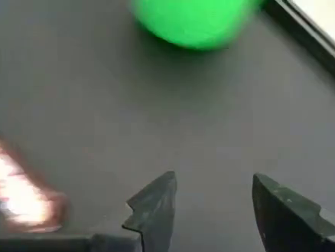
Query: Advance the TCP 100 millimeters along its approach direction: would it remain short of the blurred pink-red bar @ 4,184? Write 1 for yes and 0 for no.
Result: 0
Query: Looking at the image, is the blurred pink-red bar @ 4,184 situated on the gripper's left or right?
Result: left
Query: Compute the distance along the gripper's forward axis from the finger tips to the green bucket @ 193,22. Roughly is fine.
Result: about 14 centimeters
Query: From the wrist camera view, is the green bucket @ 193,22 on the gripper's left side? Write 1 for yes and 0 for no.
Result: 1
